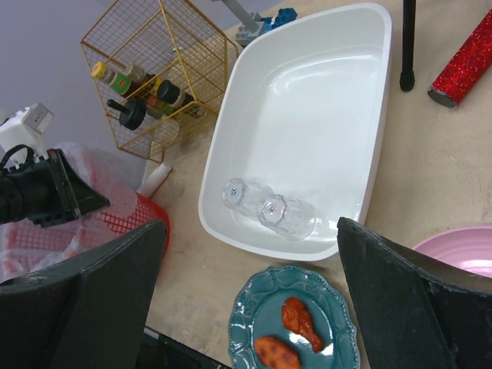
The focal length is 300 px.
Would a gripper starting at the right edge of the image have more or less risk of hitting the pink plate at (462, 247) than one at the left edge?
more

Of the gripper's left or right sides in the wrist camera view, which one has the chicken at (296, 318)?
right

